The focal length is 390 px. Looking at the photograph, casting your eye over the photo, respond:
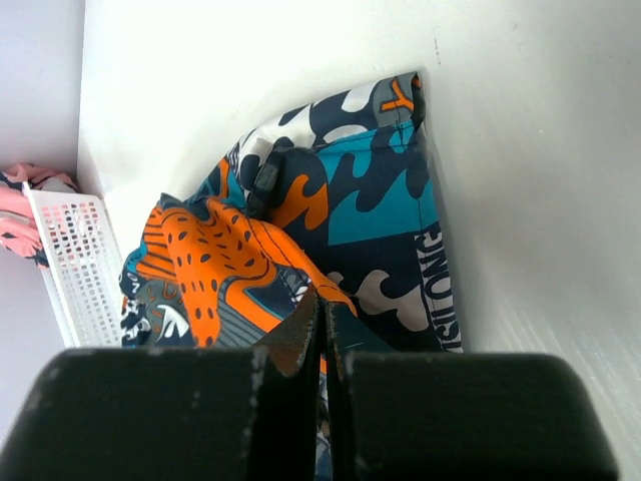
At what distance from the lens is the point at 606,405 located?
0.150 m

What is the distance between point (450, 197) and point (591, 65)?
7.0 centimetres

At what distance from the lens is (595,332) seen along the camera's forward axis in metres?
0.150

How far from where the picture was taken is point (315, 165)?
0.236 metres

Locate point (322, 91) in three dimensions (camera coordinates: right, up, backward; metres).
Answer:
(0.004, 0.080, -0.221)

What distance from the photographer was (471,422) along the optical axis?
0.040 meters

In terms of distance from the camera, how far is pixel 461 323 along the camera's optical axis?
18.8 centimetres

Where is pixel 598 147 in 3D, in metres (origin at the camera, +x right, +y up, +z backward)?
(0.097, 0.031, -0.135)

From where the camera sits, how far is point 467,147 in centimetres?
17.0

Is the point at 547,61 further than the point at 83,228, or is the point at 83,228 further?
the point at 83,228

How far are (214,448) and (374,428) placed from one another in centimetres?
1.6

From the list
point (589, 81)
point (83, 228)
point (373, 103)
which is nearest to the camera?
point (589, 81)

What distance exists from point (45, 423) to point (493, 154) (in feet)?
0.544

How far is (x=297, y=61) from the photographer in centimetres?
23.4

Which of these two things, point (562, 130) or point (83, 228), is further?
point (83, 228)

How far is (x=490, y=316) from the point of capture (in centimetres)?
17.9

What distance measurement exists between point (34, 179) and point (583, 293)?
1.938 ft

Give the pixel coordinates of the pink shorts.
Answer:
[15, 210]
